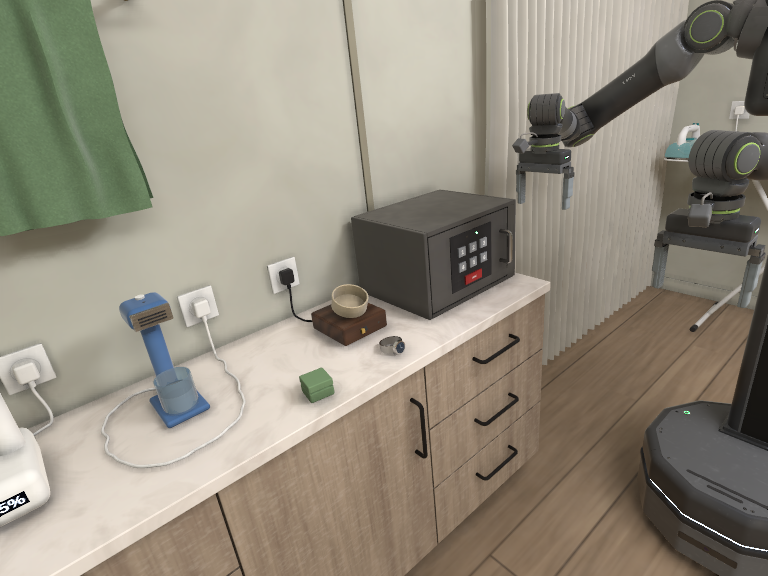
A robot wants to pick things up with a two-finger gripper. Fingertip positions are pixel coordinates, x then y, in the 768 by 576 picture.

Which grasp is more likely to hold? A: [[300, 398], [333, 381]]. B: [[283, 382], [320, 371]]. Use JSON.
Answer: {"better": "A", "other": "misses"}

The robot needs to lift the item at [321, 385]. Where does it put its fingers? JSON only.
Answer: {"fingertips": [[298, 388], [337, 392]]}

